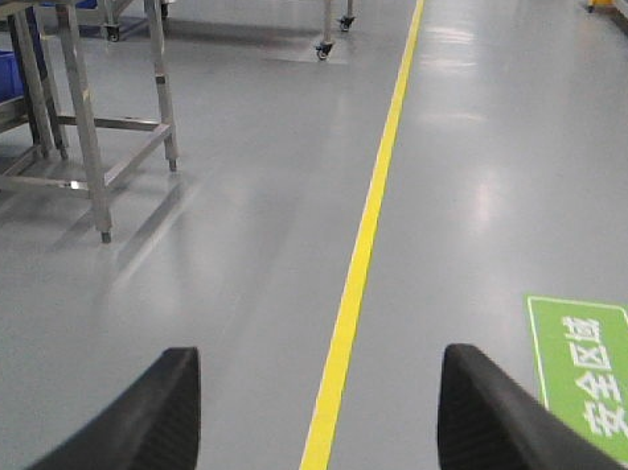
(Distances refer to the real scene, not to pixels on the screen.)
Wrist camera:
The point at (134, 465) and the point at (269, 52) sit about 4.23 meters from each other.
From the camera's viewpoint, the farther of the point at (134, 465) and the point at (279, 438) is the point at (279, 438).
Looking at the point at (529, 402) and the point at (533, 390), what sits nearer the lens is the point at (529, 402).
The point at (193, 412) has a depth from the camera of 0.11 meters.
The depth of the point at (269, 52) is 4.14 meters.
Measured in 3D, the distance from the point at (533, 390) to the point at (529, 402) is 1.61 meters.
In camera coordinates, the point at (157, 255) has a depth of 2.08 meters.
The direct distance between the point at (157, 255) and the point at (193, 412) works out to 2.02 meters.
